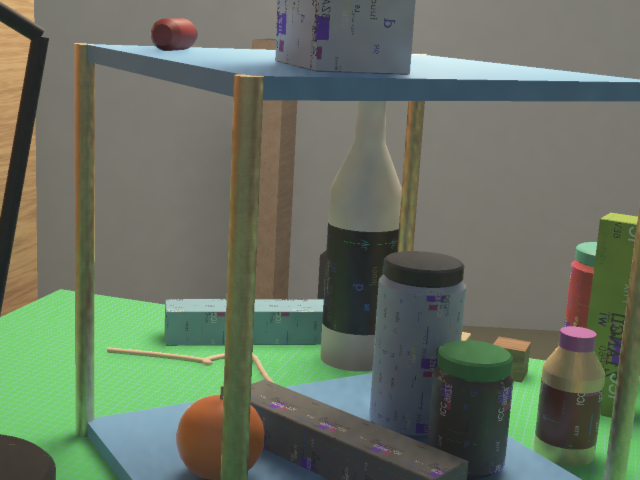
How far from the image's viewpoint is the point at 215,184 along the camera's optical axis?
13.657 ft

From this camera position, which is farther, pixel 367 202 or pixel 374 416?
pixel 367 202

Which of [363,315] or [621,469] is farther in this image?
[363,315]

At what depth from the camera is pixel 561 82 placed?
0.635 m

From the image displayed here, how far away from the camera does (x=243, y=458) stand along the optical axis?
569mm

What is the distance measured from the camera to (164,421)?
848 millimetres

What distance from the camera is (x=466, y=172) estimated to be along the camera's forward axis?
4.135 metres

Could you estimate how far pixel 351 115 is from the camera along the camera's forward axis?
4.088m

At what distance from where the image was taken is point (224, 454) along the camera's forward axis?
0.568 m

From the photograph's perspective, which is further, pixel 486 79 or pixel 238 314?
pixel 486 79

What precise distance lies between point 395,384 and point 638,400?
0.307 meters

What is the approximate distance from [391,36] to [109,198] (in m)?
3.707

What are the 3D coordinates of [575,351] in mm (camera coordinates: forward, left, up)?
(826, -215, -94)

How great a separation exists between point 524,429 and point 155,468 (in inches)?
13.66

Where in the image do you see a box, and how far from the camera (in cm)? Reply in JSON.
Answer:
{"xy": [268, 322], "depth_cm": 108.6}

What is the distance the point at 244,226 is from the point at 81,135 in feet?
0.973

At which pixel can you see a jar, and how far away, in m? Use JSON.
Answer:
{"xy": [413, 335], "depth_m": 0.815}

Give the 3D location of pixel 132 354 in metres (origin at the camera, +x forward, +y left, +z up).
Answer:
(1.037, 0.198, -0.121)

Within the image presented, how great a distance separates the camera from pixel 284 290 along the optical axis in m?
3.033
